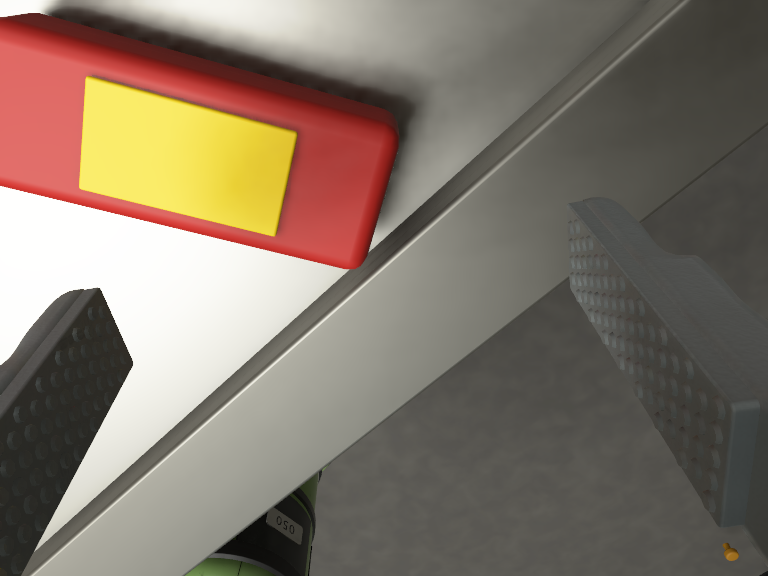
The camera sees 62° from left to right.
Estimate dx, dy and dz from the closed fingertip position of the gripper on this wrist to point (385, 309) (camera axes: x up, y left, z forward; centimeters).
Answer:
(-0.8, -1.1, 7.8)

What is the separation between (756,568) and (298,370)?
5.196ft

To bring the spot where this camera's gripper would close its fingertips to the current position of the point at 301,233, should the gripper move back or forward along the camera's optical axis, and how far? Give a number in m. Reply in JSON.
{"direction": "forward", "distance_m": 0.054}

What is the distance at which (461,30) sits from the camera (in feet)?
0.661

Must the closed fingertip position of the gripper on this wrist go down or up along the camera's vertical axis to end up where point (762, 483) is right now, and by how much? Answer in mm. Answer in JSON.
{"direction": "down", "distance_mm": 24}

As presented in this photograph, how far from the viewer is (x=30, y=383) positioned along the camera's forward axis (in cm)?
11.3

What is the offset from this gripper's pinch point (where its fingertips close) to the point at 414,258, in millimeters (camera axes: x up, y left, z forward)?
(10, -21, 70)

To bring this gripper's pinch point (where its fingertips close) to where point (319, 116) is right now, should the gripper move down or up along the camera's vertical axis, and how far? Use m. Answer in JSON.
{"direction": "up", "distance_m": 0.050}

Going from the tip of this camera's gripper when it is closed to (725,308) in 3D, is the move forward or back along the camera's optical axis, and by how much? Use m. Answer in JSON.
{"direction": "back", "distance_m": 0.052}

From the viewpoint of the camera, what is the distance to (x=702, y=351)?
87 millimetres

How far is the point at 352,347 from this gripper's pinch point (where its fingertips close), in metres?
0.088

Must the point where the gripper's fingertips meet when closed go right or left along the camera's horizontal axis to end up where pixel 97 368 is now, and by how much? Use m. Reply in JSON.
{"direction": "left", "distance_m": 0.050}

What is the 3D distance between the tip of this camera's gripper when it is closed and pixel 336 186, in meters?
0.057

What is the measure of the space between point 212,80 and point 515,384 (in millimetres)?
1070

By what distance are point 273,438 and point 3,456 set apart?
15.2 centimetres

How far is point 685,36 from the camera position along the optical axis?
18.4 centimetres

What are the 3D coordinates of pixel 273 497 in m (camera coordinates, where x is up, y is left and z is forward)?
(-0.087, 0.046, 0.264)

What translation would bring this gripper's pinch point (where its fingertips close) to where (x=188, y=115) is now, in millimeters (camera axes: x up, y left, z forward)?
(49, 45, 35)

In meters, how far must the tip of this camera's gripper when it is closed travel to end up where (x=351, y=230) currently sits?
0.057

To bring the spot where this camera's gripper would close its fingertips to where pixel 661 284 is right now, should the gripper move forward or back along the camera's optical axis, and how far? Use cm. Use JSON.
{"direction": "back", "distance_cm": 4.4}
